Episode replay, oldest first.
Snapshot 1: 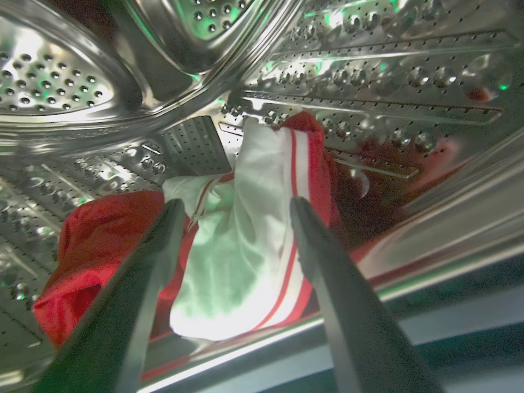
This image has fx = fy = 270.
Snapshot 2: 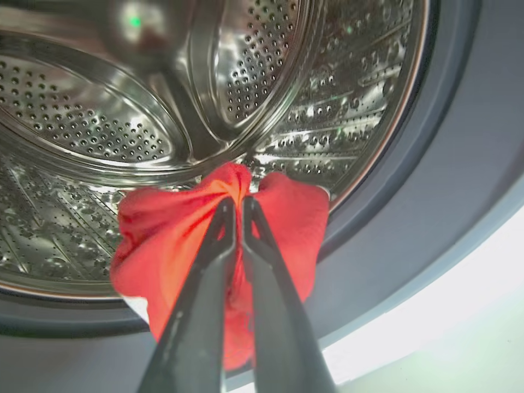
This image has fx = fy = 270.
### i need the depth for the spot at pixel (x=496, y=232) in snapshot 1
Its depth is about 10.2 cm.

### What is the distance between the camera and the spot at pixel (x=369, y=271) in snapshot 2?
22.1 cm, roughly.

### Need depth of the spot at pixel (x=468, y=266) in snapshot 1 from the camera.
The camera is 10.6 cm from the spot at pixel (x=468, y=266) in snapshot 1.

